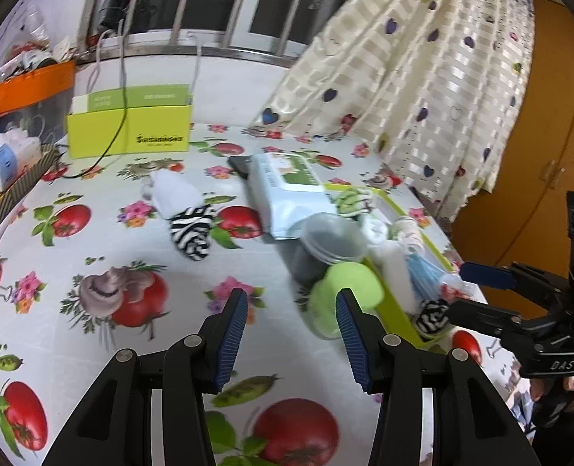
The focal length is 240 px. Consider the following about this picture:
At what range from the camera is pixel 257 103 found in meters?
0.569

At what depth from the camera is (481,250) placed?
80.1 cm

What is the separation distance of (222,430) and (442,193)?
1.051 metres

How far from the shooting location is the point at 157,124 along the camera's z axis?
0.367 m

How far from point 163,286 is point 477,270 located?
29.2 cm

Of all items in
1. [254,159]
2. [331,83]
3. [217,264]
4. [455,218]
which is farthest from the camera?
[455,218]

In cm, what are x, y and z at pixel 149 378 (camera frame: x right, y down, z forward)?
(-4.8, 5.1, 6.2)

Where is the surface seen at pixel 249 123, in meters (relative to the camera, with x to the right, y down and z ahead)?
(-0.104, -0.300, 0.604)

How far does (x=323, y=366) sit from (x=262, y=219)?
18.2cm

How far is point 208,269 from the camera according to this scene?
0.236 m

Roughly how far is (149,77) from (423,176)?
0.982 metres

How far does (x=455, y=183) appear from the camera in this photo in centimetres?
80.7

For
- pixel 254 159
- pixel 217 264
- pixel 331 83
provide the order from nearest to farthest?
1. pixel 217 264
2. pixel 254 159
3. pixel 331 83

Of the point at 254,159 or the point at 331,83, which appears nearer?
the point at 254,159

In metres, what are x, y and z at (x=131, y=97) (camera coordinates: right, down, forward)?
(-0.282, -0.245, 0.311)

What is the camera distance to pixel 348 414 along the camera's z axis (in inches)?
5.97

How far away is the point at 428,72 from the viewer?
19.24 inches

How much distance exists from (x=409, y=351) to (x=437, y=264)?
31.3 cm

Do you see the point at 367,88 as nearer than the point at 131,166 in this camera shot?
No

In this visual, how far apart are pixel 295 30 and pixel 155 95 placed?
46.9 centimetres

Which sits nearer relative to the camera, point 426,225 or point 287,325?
point 287,325

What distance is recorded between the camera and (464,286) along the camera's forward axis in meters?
0.247

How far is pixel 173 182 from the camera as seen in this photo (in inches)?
10.00
